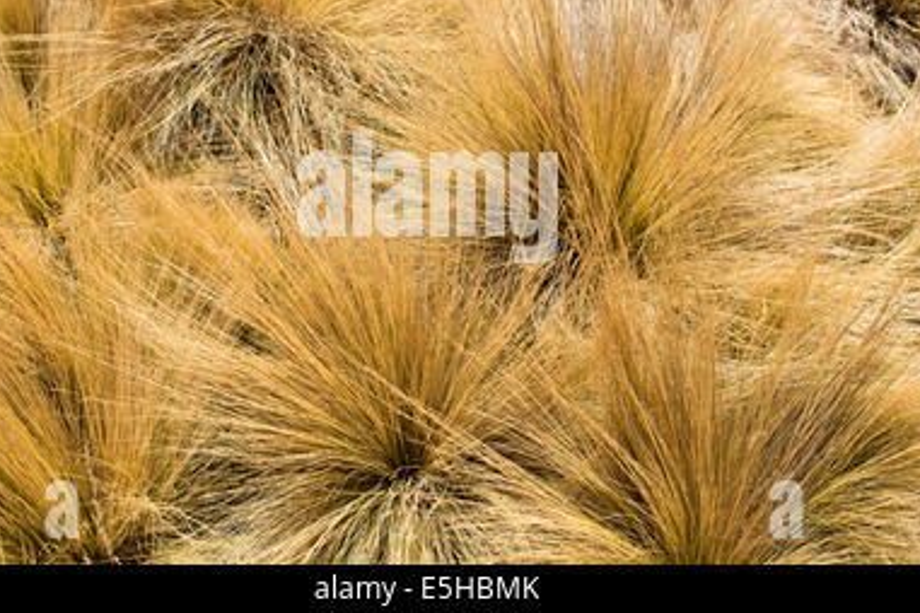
Tell me the distance from the viewpoint to the tussock grass clump located at (344, 387). Use m. 2.11
How far is the spot at (228, 365) from where the picture was taken? Use m. 2.18
What's the range from the camera to the spot at (303, 365)? Use m. 2.13
Could you figure out which of the spot at (530, 290) and the spot at (747, 491) is farther away? spot at (530, 290)
For the log: distance between the spot at (303, 365) and the tussock grass clump located at (344, 387)? Use m. 0.08
Quick check: how far is the spot at (747, 491) from the spot at (228, 365)? Use m. 0.86
